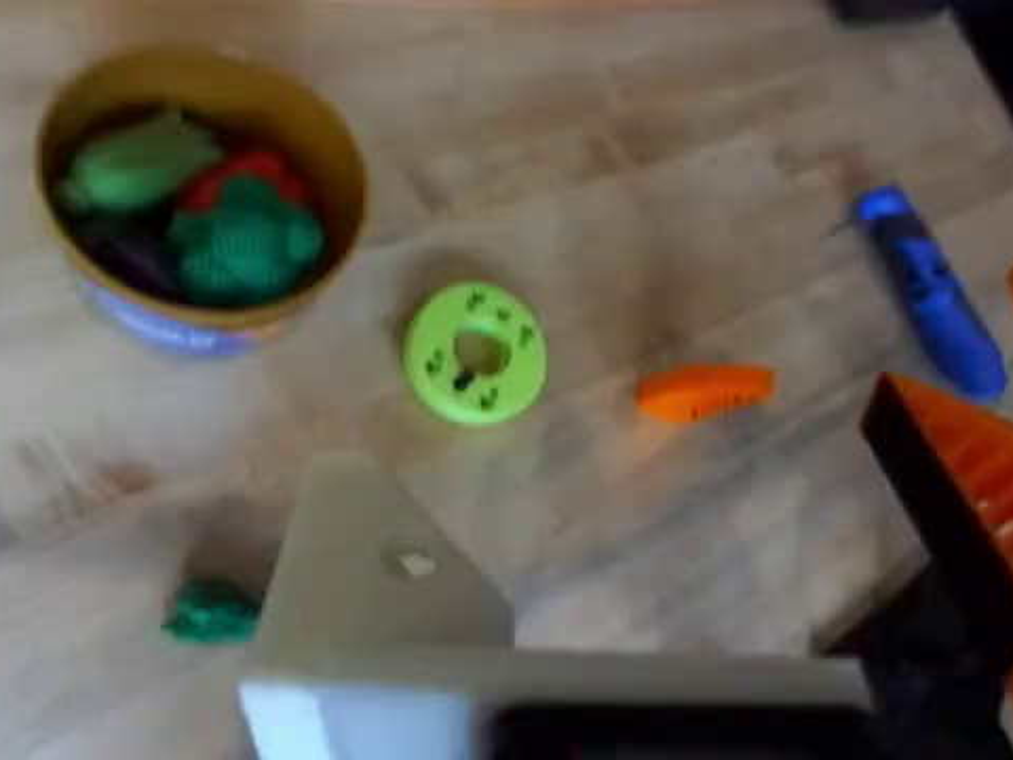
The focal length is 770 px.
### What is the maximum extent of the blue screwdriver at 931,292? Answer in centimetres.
21.9

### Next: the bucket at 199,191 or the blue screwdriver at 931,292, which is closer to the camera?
bucket

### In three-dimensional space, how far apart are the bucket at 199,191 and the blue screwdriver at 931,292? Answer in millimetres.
614

